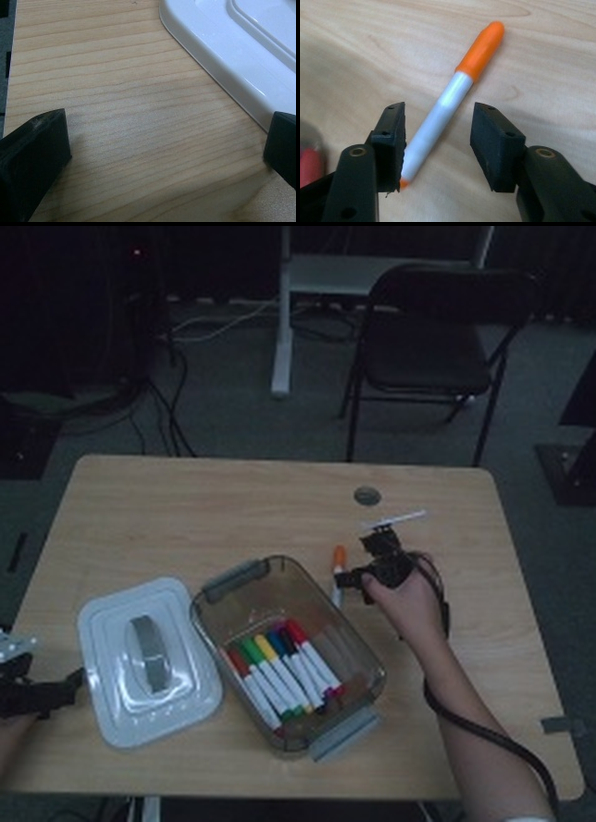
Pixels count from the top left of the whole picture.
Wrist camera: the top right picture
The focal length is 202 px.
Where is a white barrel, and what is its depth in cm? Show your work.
Pixel: (453, 98)
Edges: (424, 120), (441, 131)
Size in pixels = √((441 - 424)² + (131 - 120)²) = 20 px
Real size ≈ 1.4 cm
Distance = focal length · real size / size in pixels = 202 · 1.4 / 20 = 14.1 cm
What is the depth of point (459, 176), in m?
0.134
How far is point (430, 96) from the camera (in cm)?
15.5
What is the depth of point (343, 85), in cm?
18.3
